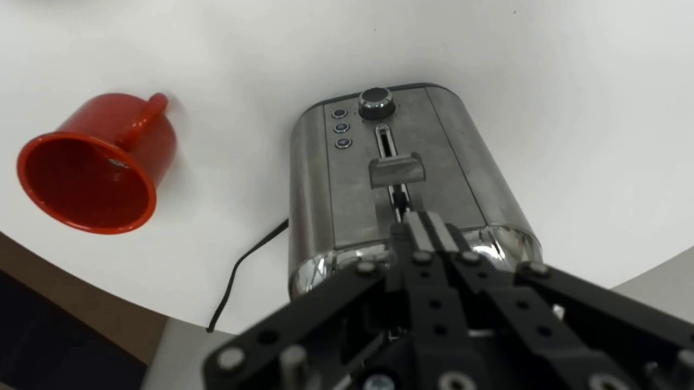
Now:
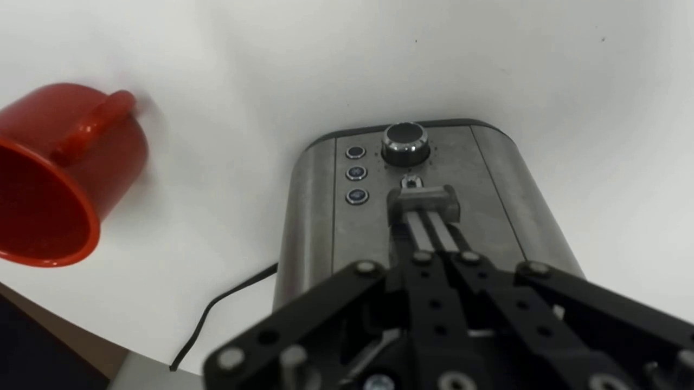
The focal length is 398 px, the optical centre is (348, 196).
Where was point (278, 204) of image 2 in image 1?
[284, 169]
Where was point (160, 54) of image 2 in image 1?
[182, 60]
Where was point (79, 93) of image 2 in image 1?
[122, 98]
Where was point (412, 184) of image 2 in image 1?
[383, 133]
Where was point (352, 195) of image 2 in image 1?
[340, 142]
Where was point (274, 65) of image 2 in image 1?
[270, 58]
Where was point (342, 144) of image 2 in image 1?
[328, 108]
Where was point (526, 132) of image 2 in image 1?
[467, 86]
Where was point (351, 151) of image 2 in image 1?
[336, 113]
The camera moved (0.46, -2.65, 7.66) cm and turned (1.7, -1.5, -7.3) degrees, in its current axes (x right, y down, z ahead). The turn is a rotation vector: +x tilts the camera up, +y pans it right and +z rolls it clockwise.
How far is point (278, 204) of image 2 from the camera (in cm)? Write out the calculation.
Match in image 1: (284, 169)
Lens distortion: small
Without the rotation = (284, 169) rotated by (-1.7, 1.5, 7.3) degrees = (298, 174)
Parallax in y = 174 - 204 = -30 px
Pixels from centre = 174 - 196 = -22 px
Depth = (focal length * move down - pixels from centre * move ahead) / parallax = (398 * (-2.65) - (-22) * 7.66) / (-30) = (-1054.7 - (-168.52)) / (-30) = -886.18 / (-30) = 29.5 cm
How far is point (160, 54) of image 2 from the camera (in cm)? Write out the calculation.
Match in image 1: (182, 60)
Lens distortion: small
Without the rotation = (182, 60) rotated by (-1.7, 1.5, 7.3) degrees = (213, 55)
Parallax in x = 213 - 160 = 53 px
Pixels from centre = 213 - 348 = -135 px
Depth = (focal length * move right - pixels from centre * move ahead) / parallax = (398 * 0.46 - (-135) * 7.66) / 53 = (183.08 - (-1034.1)) / 53 = 1217.18 / 53 = 23.0 cm
